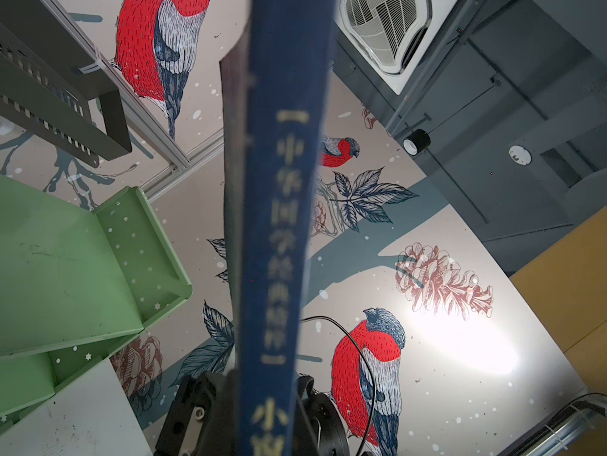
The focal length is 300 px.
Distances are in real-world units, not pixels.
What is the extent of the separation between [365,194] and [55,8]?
72.5 centimetres

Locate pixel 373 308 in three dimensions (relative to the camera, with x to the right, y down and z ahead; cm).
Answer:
(16.9, 18.7, 80.8)

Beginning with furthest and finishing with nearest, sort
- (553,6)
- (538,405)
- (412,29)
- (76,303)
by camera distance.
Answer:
(412,29)
(553,6)
(538,405)
(76,303)

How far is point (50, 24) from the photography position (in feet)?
1.009

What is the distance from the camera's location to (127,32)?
1.449 feet

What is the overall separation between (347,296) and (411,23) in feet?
6.852

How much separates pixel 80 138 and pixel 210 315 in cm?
56.1

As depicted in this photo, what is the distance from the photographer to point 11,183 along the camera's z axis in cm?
28.8

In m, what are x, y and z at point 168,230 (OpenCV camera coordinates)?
(-0.394, 0.008, 0.828)

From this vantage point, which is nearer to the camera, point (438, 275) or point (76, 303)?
point (76, 303)

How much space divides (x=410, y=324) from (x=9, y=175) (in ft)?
3.059

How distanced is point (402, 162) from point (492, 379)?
530 millimetres

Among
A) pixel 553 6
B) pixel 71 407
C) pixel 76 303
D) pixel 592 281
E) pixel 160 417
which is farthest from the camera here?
pixel 553 6

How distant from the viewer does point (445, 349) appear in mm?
807

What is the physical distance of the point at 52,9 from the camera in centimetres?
30.0

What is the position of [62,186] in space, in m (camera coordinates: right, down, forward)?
(-0.557, -0.087, 0.612)

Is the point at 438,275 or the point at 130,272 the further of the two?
the point at 438,275

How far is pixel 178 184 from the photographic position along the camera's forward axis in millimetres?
852

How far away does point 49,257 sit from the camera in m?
0.291

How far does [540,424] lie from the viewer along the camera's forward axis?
81.5 centimetres

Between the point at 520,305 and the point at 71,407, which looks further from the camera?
the point at 520,305

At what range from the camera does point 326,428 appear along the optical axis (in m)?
0.283

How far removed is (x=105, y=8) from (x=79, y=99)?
13.3cm
